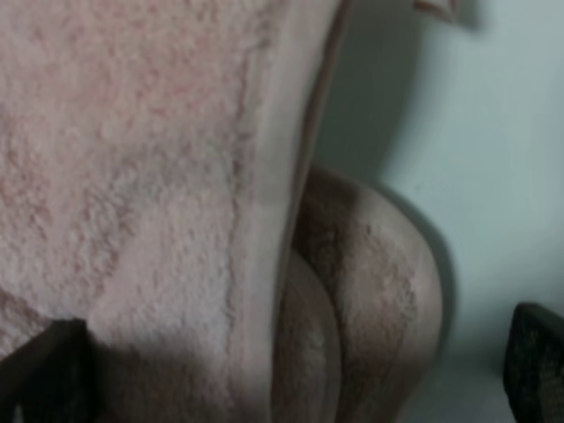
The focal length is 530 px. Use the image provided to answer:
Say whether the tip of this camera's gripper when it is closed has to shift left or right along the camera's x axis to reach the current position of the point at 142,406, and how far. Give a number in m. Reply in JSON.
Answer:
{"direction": "left", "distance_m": 0.030}

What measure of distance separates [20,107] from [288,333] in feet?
0.202

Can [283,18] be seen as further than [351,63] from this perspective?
No

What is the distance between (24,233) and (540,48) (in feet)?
0.312

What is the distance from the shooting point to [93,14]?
0.259 ft

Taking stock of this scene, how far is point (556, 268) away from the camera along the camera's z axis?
10.8 cm

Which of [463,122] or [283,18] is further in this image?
[463,122]

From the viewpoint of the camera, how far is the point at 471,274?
11.0 centimetres

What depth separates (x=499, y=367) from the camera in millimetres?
121

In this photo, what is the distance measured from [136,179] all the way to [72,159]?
0.011 m

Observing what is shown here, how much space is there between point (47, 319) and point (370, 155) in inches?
2.71

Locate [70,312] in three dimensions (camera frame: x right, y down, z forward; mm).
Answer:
(-39, 18, 100)

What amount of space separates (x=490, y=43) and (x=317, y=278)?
0.054 meters

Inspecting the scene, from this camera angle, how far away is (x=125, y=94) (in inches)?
3.22

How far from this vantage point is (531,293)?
11.1cm

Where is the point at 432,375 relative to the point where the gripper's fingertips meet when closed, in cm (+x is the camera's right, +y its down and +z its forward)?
(3.0, 0.6, 0.3)

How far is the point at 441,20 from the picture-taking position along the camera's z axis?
93 mm

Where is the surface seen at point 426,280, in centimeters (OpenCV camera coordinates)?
(3.1, 1.3, 11.0)

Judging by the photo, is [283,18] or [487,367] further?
[487,367]

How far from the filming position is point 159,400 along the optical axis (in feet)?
0.321

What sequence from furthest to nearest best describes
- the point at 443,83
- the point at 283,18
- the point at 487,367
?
the point at 487,367 > the point at 443,83 > the point at 283,18

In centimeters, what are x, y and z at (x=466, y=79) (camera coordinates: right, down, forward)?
(3.3, -2.4, 9.5)

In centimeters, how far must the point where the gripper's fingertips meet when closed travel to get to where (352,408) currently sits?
1.9

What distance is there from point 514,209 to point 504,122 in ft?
0.057

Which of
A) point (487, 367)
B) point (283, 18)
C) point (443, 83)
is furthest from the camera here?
point (487, 367)

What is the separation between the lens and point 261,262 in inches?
3.41
